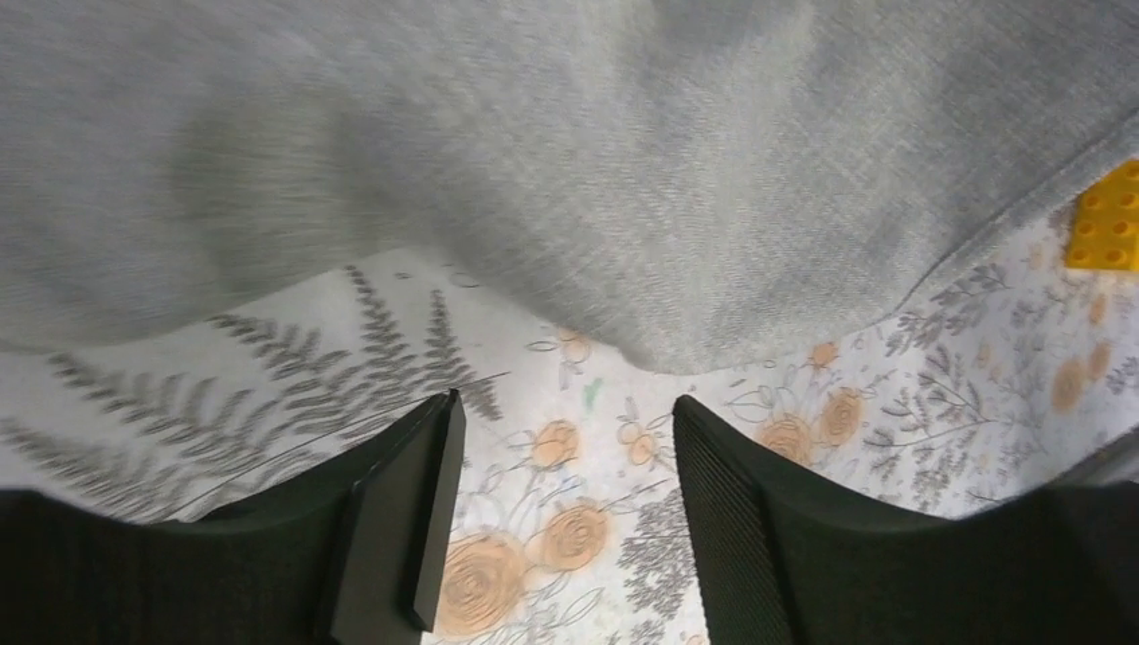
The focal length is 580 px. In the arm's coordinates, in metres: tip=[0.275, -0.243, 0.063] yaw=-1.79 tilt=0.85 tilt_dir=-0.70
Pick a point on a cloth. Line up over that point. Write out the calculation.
Cloth: pixel (947, 406)
Spot straight below the gripper: (493, 365)
Gap right in the image ≈ 0.264 m
Gap up in the image ≈ -0.047 m
Image right, in the arm's axes = (cos(yaw), sin(yaw)) = (cos(-1.79), sin(-1.79)) = (-0.217, -0.976)
Image up, in the arm's axes = (-sin(yaw), cos(yaw)) = (0.976, -0.217)
Move = gap right × image right + gap up × image up = 0.264 × (-0.217, -0.976) + (-0.047) × (0.976, -0.217) = (-0.103, -0.247) m
Target = tip + move = (0.275, -0.243) + (-0.103, -0.247) = (0.172, -0.490) m
Distance to move = √((-0.103)² + (-0.247)²) = 0.268 m
Lined up already (within 0.02 m)? 0.268 ≥ 0.02, so no
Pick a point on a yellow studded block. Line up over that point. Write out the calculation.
Yellow studded block: pixel (1104, 231)
Spot straight below the gripper: (493, 365)
Gap right in the image ≈ 0.381 m
Gap up in the image ≈ 0.051 m
Image right, in the arm's axes = (cos(yaw), sin(yaw)) = (cos(-1.79), sin(-1.79)) = (-0.217, -0.976)
Image up, in the arm's axes = (-sin(yaw), cos(yaw)) = (0.976, -0.217)
Move = gap right × image right + gap up × image up = 0.381 × (-0.217, -0.976) + 0.051 × (0.976, -0.217) = (-0.033, -0.383) m
Target = tip + move = (0.275, -0.243) + (-0.033, -0.383) = (0.242, -0.626) m
Distance to move = √((-0.033)² + (-0.383)²) = 0.384 m
Lined up already (within 0.02 m)? 0.384 ≥ 0.02, so no
